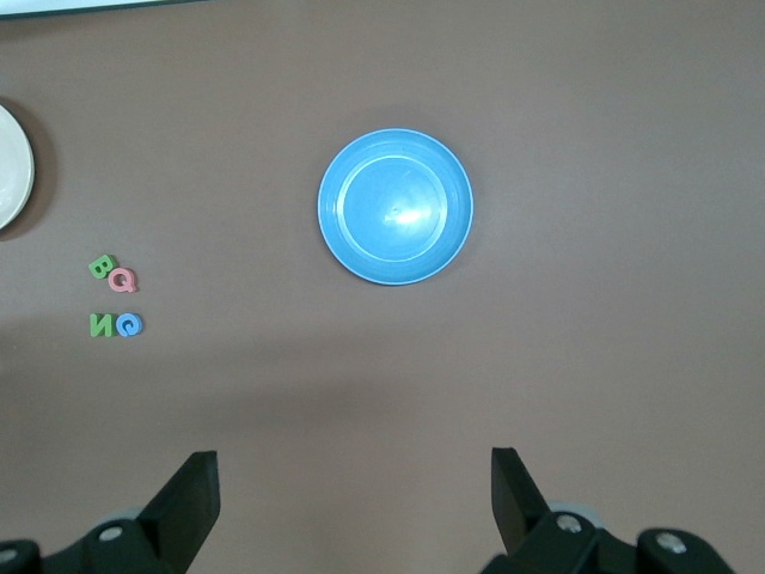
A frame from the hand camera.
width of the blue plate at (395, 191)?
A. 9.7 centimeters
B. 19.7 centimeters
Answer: B
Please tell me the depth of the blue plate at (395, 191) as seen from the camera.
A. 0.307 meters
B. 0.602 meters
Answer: B
